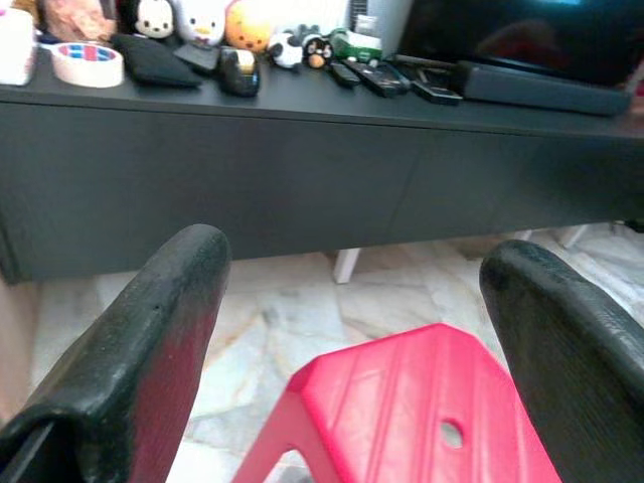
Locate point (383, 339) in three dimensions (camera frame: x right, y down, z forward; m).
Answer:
(0.077, 0.132, 0.526)

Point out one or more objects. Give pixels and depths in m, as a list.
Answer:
- stool (422, 408): 0.452 m

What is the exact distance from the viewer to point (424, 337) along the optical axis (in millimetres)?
542

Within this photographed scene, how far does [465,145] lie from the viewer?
96.2 centimetres

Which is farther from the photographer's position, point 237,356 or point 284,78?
point 237,356

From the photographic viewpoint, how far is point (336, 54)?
3.589 ft

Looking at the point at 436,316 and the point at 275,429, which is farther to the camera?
the point at 436,316

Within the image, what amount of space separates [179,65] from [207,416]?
0.688m

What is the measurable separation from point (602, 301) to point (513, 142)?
1.078m

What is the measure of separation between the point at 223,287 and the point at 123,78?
678mm

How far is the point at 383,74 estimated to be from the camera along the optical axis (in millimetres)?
1012

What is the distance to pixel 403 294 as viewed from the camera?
128.8cm

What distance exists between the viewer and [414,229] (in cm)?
109.0

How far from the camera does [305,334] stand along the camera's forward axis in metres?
1.080

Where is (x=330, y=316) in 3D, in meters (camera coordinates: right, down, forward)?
(0.019, 0.223, 1.149)

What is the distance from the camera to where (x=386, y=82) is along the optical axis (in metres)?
0.961

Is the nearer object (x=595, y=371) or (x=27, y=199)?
(x=595, y=371)

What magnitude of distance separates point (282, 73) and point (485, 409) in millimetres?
742
